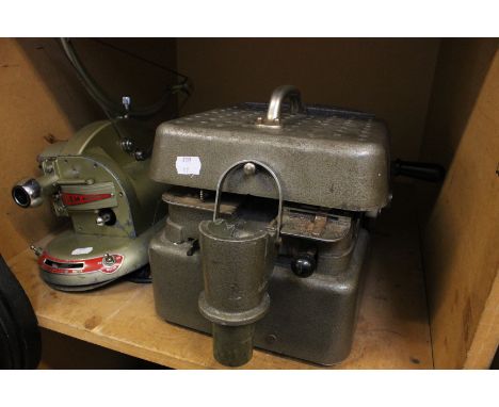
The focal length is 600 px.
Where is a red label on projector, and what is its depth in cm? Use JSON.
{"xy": [80, 264], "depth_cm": 90.2}
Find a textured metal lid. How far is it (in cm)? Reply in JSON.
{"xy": [286, 148], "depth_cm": 70.5}
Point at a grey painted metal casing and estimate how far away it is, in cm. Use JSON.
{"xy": [305, 180], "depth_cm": 70.4}
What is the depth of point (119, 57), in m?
1.159
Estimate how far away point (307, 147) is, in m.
0.697
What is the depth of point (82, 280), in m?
0.897
